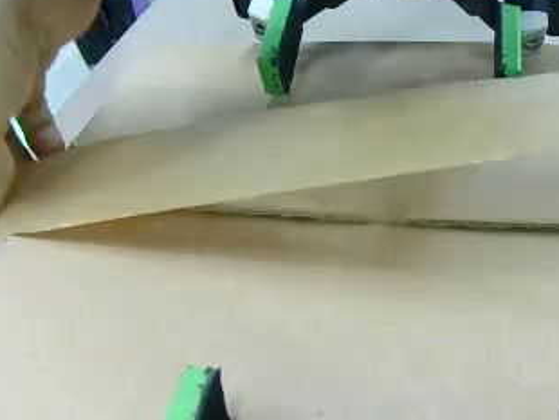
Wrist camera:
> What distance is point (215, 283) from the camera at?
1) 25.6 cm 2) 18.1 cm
2) 18.1 cm
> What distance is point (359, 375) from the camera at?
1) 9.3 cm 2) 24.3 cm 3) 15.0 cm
3) 15.0 cm
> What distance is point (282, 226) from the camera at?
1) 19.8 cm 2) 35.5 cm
1) 19.8 cm
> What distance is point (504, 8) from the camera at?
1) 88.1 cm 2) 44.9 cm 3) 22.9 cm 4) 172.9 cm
3) 22.9 cm
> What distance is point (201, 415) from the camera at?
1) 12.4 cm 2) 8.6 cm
1) 12.4 cm
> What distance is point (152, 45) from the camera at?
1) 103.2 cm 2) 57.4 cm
2) 57.4 cm
